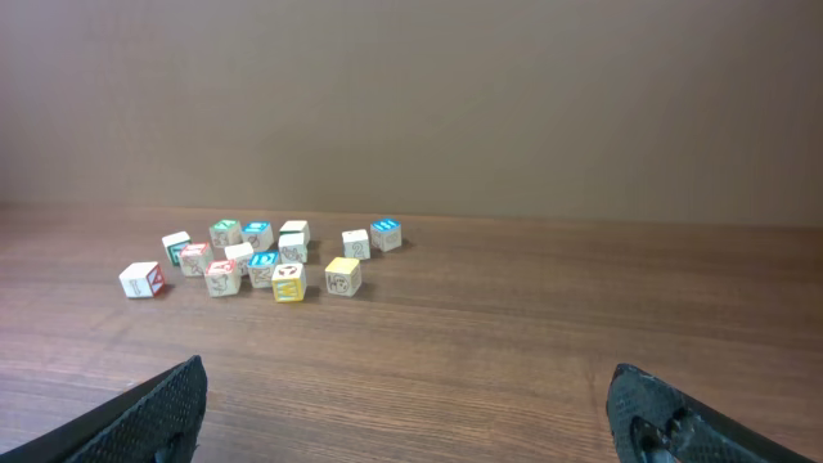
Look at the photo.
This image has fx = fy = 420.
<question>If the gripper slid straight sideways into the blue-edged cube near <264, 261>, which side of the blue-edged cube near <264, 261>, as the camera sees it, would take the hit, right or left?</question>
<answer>right</answer>
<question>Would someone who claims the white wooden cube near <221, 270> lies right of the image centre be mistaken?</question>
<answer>yes</answer>
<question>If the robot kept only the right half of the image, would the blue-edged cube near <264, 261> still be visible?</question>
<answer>no</answer>
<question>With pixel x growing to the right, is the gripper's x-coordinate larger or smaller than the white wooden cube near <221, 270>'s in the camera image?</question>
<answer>larger</answer>
